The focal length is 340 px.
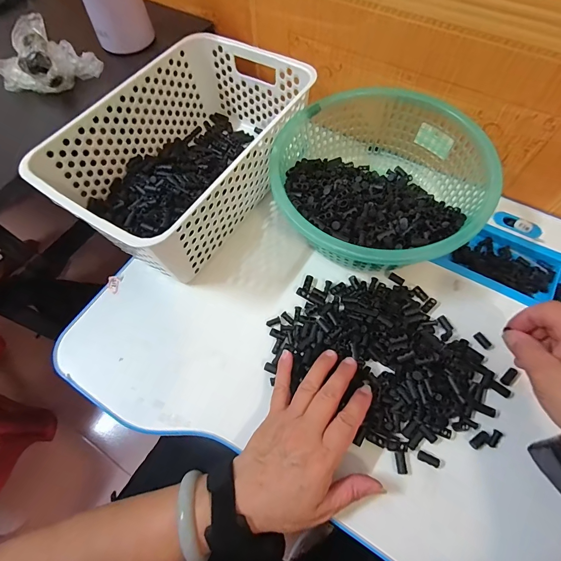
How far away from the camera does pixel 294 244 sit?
1.404 ft

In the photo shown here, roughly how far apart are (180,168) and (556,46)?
0.417 meters

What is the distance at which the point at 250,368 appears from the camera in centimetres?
35.7

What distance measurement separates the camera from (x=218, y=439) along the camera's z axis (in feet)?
1.084

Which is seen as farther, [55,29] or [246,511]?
[55,29]

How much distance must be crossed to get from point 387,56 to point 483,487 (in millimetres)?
476

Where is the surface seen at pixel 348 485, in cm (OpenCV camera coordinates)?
(5.8, 17.6, 28.8)

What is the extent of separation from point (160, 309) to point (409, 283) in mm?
294

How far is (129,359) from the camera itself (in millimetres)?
371

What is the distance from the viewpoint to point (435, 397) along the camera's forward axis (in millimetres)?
322

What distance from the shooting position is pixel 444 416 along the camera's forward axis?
12.70 inches

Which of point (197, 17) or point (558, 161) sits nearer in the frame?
point (558, 161)

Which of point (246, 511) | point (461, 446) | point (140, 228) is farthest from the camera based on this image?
point (140, 228)

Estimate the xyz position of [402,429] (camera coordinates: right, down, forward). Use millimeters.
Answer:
(117, 143, 322)

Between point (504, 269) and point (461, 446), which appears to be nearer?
point (461, 446)

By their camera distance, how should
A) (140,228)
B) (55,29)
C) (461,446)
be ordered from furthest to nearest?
(55,29) → (140,228) → (461,446)

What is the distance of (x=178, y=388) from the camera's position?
352mm

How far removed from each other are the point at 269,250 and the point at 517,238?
0.314m

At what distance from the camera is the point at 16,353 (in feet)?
3.436

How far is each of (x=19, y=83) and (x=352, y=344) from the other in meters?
0.503

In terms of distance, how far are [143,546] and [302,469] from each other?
146 mm

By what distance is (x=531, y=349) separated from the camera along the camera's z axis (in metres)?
0.278

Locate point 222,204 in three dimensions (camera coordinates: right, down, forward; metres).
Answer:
(-0.063, -0.083, 0.365)
